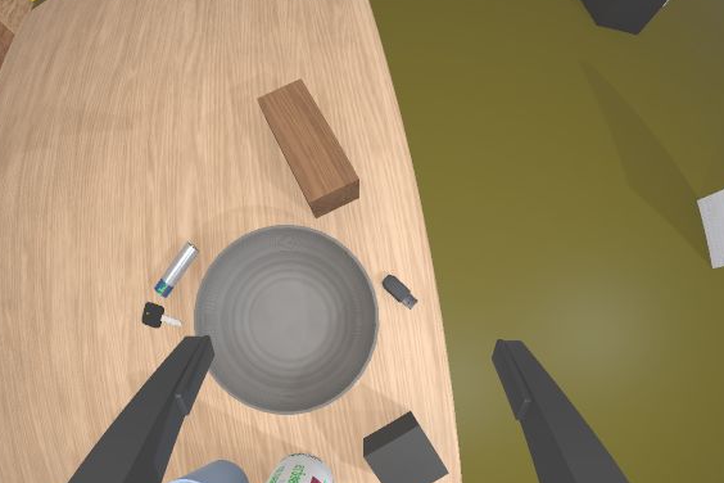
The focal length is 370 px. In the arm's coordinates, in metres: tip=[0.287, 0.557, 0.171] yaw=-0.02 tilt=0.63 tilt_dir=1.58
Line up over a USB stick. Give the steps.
USB stick: pixel (399, 290)
Going straight down, the gripper lands at: (358, 333)
Offset right in the image ~ 0.040 m
Offset up in the image ~ 0.042 m
Image right, in the arm's axes = (cos(yaw), sin(yaw)) = (cos(-0.02), sin(-0.02)) = (1.000, -0.020)
Image up, in the arm's axes = (-sin(yaw), cos(yaw)) = (0.020, 1.000)
Move = offset right * image right + offset up * image up = 0.040 * (1.000, -0.020) + 0.042 * (0.020, 1.000) = (0.041, 0.041) m
Goal = tip + move = (0.287, 0.557) + (0.041, 0.041) = (0.328, 0.598) m
Distance to move = sqrt(0.041**2 + 0.041**2) = 0.058 m
Lined up before the move (within 0.02 m)? 0.058 >= 0.02, so no
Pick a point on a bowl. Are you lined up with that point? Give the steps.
Bowl: pixel (288, 319)
Going straight down, the gripper lands at: (358, 333)
Offset right in the image ~ -0.073 m
Offset up in the image ~ 0.013 m
Image right, in the arm's axes = (cos(yaw), sin(yaw)) = (cos(-0.02), sin(-0.02)) = (1.000, -0.020)
Image up, in the arm's axes = (-sin(yaw), cos(yaw)) = (0.020, 1.000)
Move = offset right * image right + offset up * image up = -0.073 * (1.000, -0.020) + 0.013 * (0.020, 1.000) = (-0.073, 0.014) m
Goal = tip + move = (0.287, 0.557) + (-0.073, 0.014) = (0.214, 0.571) m
Distance to move = sqrt((-0.073)**2 + 0.014**2) = 0.074 m
Lined up (within 0.02 m)? 0.074 >= 0.02, so no
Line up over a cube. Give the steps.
Cube: pixel (403, 457)
Going straight down, the gripper lands at: (358, 333)
Offset right in the image ~ 0.042 m
Offset up in the image ~ -0.113 m
Image right, in the arm's axes = (cos(yaw), sin(yaw)) = (cos(-0.02), sin(-0.02)) = (1.000, -0.020)
Image up, in the arm's axes = (-sin(yaw), cos(yaw)) = (0.020, 1.000)
Move = offset right * image right + offset up * image up = 0.042 * (1.000, -0.020) + (-0.113) * (0.020, 1.000) = (0.040, -0.114) m
Goal = tip + move = (0.287, 0.557) + (0.040, -0.114) = (0.327, 0.443) m
Distance to move = sqrt(0.040**2 + (-0.114)**2) = 0.121 m
Lined up before the move (within 0.02 m)? 0.121 >= 0.02, so no
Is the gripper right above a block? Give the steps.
Block: pixel (310, 148)
Going straight down, the gripper lands at: (358, 333)
Offset right in the image ~ -0.050 m
Offset up in the image ~ 0.177 m
Image right, in the arm's axes = (cos(yaw), sin(yaw)) = (cos(-0.02), sin(-0.02)) = (1.000, -0.020)
Image up, in the arm's axes = (-sin(yaw), cos(yaw)) = (0.020, 1.000)
Move = offset right * image right + offset up * image up = -0.050 * (1.000, -0.020) + 0.177 * (0.020, 1.000) = (-0.046, 0.178) m
Goal = tip + move = (0.287, 0.557) + (-0.046, 0.178) = (0.241, 0.735) m
Distance to move = sqrt((-0.046)**2 + 0.178**2) = 0.184 m
Lined up (within 0.02 m)? 0.184 >= 0.02, so no
